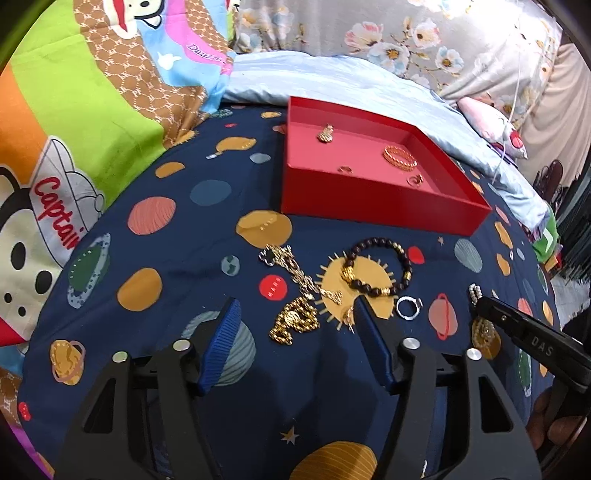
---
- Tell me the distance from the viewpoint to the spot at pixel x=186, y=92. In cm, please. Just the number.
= 29.7
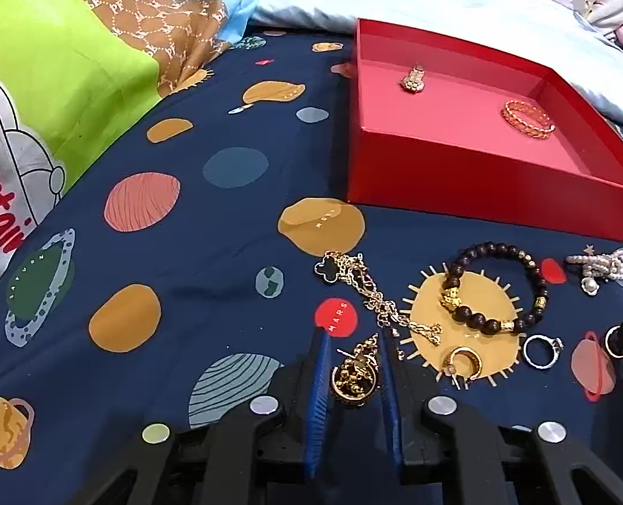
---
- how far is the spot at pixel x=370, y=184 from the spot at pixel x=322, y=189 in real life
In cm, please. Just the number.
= 3.3
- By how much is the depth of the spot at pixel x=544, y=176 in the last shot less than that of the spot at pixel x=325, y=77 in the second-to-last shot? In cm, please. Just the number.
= 38.8
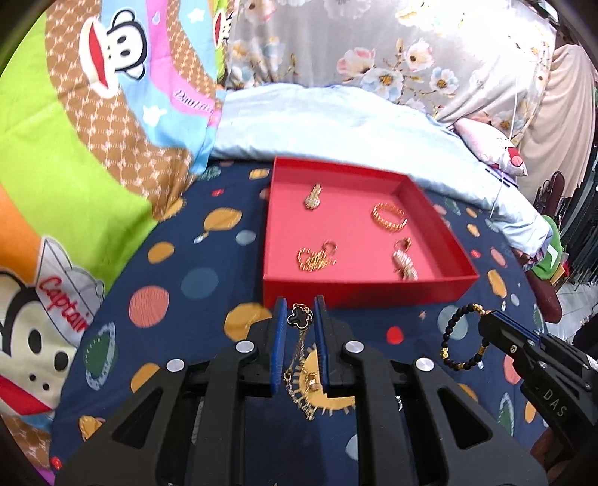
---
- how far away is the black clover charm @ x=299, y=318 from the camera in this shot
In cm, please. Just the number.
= 12.7
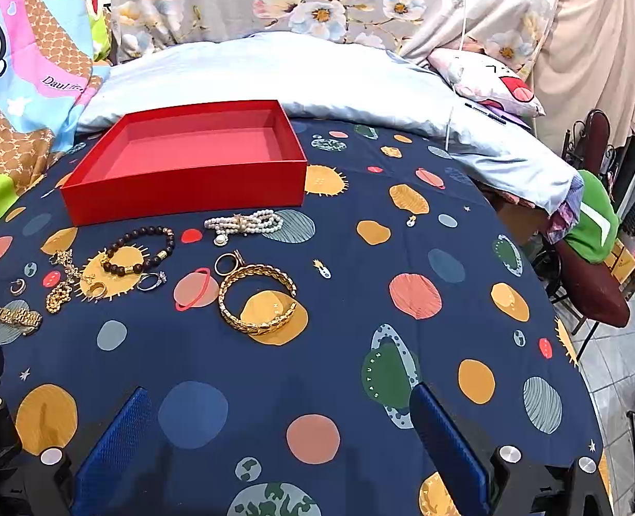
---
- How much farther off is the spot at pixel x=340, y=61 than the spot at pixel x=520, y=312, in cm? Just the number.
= 69.7
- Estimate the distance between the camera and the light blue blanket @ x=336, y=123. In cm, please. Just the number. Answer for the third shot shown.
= 59.7
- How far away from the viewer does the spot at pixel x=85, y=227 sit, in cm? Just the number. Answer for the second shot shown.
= 18.0
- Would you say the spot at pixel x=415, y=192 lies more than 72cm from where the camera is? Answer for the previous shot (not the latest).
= No.
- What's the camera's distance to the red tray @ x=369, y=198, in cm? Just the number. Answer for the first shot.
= 18.6
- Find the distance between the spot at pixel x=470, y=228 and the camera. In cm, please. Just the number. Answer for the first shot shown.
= 21.8
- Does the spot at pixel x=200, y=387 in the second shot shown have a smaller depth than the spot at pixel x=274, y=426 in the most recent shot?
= Yes.
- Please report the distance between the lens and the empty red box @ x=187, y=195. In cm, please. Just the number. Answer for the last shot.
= 27.9
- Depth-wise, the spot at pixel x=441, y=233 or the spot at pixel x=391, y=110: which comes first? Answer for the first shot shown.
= spot at pixel x=441, y=233
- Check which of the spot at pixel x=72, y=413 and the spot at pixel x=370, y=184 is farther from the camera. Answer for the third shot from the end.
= spot at pixel x=370, y=184
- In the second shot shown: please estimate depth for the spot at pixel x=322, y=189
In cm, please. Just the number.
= 21.0
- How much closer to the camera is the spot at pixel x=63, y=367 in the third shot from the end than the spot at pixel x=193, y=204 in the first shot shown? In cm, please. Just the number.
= 6.8
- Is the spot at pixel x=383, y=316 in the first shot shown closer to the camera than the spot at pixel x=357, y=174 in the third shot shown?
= Yes.
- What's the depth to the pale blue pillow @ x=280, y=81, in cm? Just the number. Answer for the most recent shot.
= 61.9
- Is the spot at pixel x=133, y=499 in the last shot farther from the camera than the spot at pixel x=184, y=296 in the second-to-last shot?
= No.
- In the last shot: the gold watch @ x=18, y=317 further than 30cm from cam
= No.
